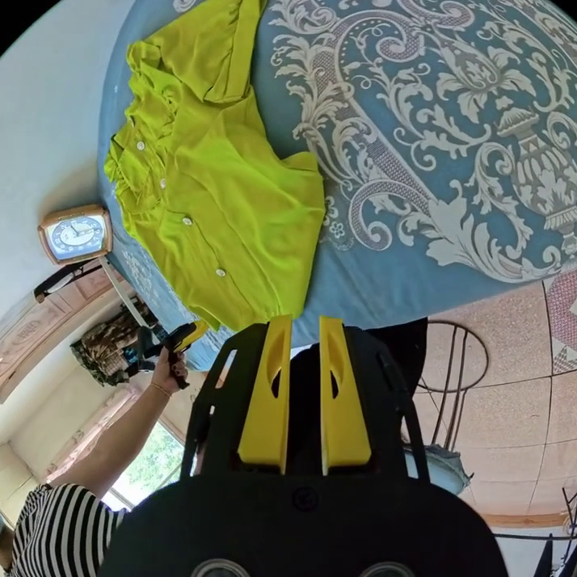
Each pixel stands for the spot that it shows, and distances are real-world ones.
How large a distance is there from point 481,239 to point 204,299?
0.741 metres

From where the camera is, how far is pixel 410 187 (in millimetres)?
237

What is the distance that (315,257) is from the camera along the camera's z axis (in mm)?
383

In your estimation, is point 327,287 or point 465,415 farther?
point 465,415

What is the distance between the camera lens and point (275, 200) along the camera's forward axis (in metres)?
0.358

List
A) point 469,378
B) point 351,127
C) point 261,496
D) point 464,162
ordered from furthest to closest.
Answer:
point 469,378 → point 351,127 → point 464,162 → point 261,496

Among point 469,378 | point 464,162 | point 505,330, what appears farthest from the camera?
point 469,378

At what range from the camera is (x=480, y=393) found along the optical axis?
0.914 m

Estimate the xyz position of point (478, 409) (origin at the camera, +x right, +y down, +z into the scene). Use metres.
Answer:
(1.177, 0.702, 0.942)

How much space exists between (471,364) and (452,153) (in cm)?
121.1

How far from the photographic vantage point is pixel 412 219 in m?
0.254

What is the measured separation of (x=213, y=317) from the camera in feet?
2.322

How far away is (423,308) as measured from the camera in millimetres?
301

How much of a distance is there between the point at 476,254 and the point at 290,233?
0.903 feet

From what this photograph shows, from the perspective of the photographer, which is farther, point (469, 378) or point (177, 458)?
point (177, 458)

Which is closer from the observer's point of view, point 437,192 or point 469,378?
point 437,192

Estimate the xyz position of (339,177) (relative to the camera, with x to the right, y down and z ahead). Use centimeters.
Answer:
(6.7, -15.6, 29.3)

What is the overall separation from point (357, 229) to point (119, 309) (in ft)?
11.731

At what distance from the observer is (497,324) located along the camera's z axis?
76.0 cm

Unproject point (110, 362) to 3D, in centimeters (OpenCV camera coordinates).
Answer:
(-252.6, 92.0, 249.2)

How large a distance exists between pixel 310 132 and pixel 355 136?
6.8 centimetres

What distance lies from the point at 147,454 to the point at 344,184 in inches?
204.75

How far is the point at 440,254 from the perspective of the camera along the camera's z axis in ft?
0.808
